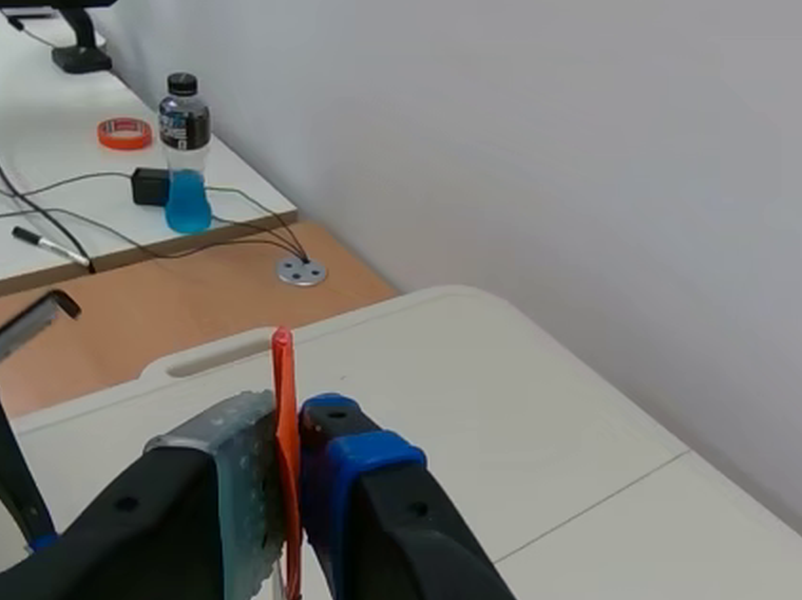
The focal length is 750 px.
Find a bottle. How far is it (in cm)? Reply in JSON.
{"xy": [185, 124], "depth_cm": 99.6}
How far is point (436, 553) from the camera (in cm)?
8.1
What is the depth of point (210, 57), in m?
1.28
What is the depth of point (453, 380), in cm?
62.3
